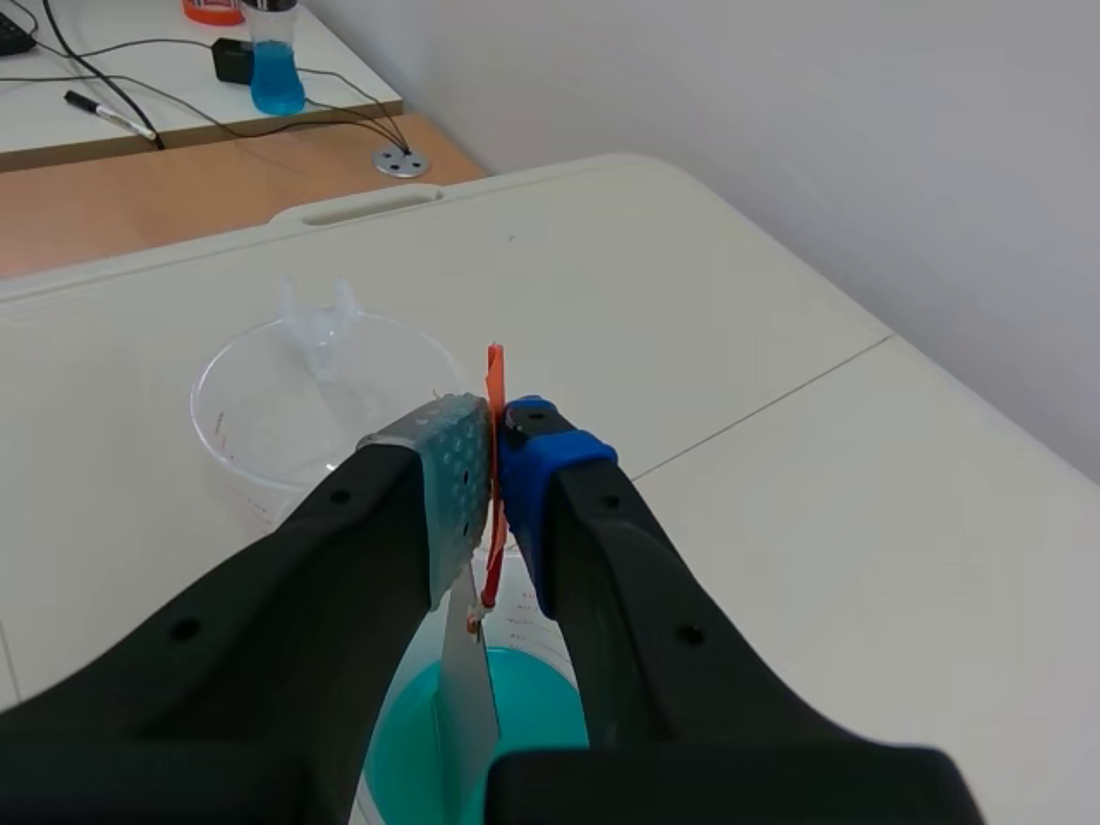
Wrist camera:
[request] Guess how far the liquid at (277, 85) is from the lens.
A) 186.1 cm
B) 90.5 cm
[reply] B)
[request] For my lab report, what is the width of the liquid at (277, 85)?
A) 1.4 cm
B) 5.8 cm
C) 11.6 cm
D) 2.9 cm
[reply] B)
